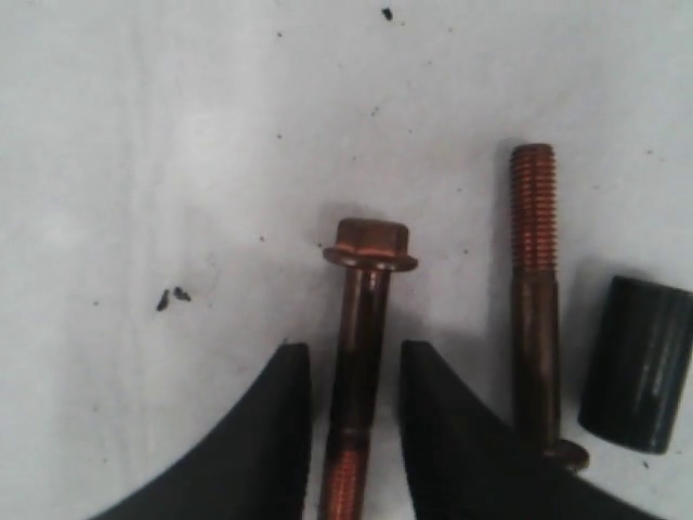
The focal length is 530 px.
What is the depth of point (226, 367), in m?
0.13
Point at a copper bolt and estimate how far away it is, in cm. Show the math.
Location: (363, 356)
Opposite edges: (366, 473), (370, 220)
Span in the image = sqrt((370 - 366)**2 + (473 - 220)**2) = 253 px
Actual span ~ 5.6 cm
Distance = focal length * actual span / span in the image = 530 * 5.6 / 253 = 11.7 cm
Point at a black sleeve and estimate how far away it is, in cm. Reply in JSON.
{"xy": [639, 363], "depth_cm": 11.1}
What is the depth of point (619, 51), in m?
0.12
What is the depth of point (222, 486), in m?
0.07
